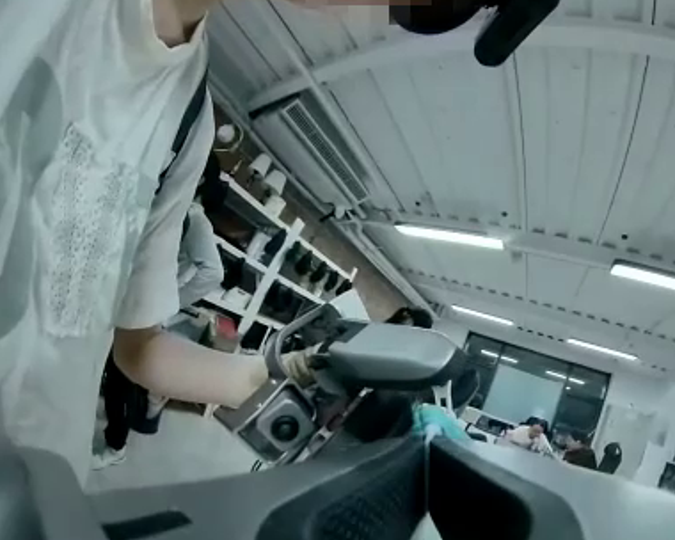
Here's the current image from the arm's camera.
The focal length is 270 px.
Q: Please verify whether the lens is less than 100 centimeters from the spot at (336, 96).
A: No.
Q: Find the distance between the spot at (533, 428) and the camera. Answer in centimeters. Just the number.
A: 228.9
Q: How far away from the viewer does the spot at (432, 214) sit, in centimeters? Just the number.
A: 310.9
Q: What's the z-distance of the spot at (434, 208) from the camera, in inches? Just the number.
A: 118.0
